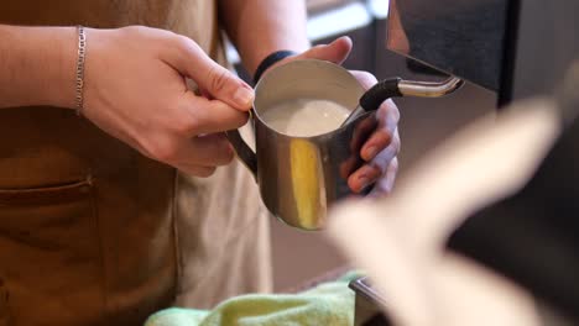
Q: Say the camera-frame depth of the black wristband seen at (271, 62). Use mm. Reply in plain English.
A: Maybe 992 mm.
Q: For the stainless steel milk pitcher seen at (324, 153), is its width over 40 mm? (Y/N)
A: Y
